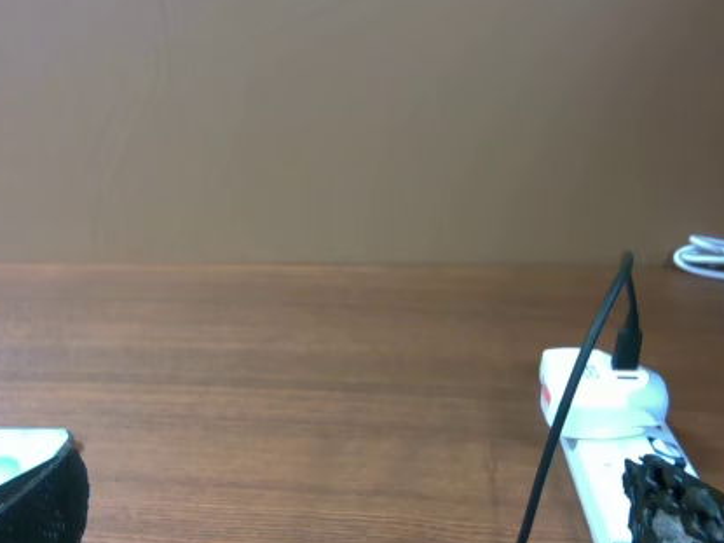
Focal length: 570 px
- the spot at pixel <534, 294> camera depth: 573 mm.
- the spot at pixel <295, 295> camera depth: 578 mm.
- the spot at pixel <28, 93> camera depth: 590 mm.
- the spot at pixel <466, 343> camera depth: 488 mm.
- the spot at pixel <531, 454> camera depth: 364 mm.
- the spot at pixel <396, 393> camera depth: 427 mm.
